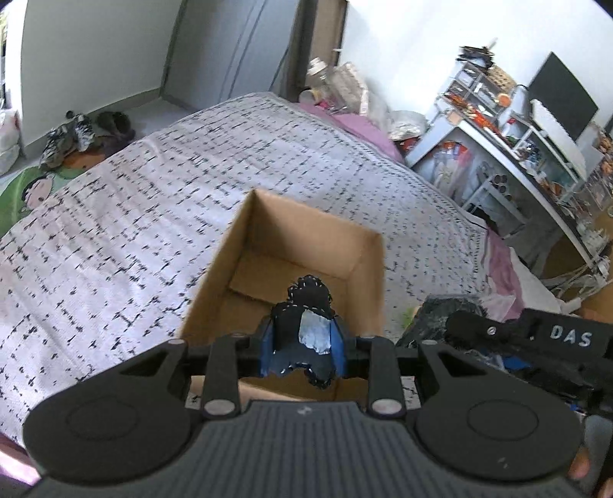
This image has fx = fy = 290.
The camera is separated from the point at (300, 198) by 0.469 m.
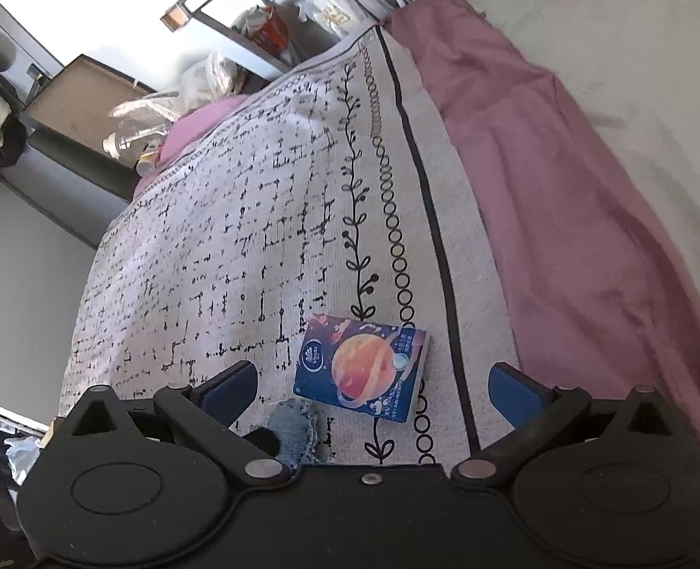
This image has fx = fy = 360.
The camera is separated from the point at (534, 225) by 0.176 m.
